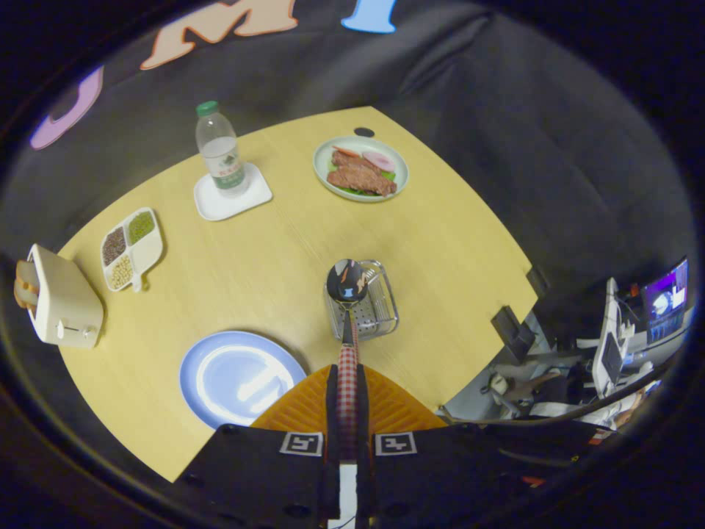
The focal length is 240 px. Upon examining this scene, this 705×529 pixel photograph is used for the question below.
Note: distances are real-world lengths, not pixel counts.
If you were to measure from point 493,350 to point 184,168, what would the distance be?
0.786 m

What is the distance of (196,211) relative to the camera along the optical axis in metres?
0.380

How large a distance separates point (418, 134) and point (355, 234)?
70.1 cm

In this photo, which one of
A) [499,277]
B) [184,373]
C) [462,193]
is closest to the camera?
[184,373]

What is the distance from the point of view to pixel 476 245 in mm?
467

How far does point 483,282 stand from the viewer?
1.419ft

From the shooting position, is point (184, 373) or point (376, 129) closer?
point (184, 373)

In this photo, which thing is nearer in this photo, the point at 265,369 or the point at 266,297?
the point at 265,369

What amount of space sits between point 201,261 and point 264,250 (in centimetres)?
11.4

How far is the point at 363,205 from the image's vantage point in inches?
18.30

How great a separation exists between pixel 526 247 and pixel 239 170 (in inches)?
38.76

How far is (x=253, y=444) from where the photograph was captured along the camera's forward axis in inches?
2.03

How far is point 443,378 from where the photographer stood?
0.350 metres

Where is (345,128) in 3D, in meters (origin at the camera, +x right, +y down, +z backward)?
(-0.018, -0.421, -0.555)

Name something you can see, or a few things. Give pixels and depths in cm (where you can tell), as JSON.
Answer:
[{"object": "blue plate", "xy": [237, 377], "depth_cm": 29.1}, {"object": "spoon", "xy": [346, 283], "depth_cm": 20.8}, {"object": "wire cutlery holder", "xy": [370, 303]}, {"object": "pale wooden table", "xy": [288, 242], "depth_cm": 40.0}]

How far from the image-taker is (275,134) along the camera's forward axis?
1.627 ft

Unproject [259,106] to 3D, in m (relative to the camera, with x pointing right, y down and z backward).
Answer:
(-0.239, -0.476, -0.463)

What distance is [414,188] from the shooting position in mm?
510
